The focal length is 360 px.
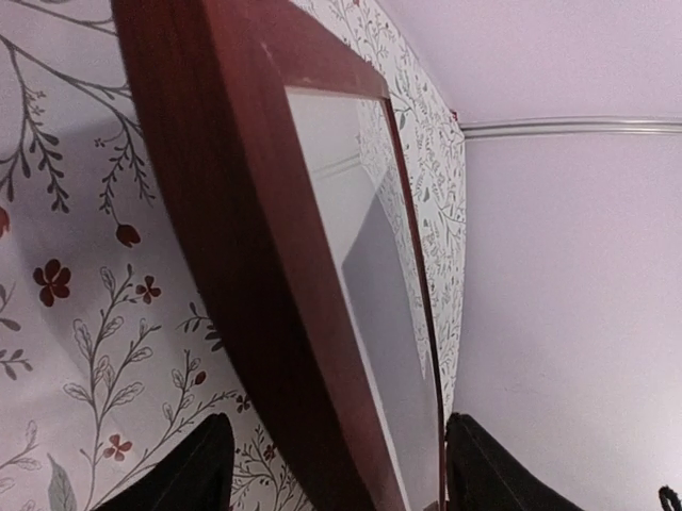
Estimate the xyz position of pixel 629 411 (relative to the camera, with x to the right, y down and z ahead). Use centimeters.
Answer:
(61.8, 34.2, 54.7)

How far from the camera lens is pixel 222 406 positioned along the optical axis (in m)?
0.183

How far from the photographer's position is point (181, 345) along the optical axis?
16.2cm

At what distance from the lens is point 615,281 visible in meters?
0.597

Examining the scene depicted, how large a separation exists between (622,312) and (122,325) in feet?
2.686

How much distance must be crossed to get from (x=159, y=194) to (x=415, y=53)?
446mm

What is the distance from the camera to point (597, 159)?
2.061ft

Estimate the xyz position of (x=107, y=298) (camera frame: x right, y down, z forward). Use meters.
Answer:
(-0.096, 0.020, 0.129)

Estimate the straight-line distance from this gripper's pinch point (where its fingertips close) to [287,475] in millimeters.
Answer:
183

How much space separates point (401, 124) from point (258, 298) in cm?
39.0

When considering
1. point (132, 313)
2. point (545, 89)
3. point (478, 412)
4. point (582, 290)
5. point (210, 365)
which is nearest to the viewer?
point (132, 313)

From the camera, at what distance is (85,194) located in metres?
0.120

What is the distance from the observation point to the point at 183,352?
0.164 m

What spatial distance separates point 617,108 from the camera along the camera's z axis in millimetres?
546

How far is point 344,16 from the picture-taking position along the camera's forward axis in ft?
0.953

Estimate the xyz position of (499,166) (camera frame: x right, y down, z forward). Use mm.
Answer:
(359, -187, 740)

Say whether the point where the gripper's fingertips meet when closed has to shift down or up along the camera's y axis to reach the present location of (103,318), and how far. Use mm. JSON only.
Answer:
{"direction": "up", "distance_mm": 24}

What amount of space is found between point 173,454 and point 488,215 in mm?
778

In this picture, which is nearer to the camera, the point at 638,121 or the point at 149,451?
the point at 149,451

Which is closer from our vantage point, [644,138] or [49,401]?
[49,401]

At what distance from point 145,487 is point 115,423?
0.097 meters

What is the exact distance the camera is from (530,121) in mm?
682

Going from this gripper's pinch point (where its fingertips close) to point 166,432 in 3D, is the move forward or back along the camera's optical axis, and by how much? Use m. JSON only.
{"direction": "forward", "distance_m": 0.057}

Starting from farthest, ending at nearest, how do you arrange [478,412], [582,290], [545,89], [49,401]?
[478,412], [582,290], [545,89], [49,401]

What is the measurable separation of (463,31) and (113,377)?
537 mm

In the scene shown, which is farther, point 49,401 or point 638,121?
point 638,121

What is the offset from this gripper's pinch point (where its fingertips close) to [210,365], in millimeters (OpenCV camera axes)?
(-68, 9, 84)
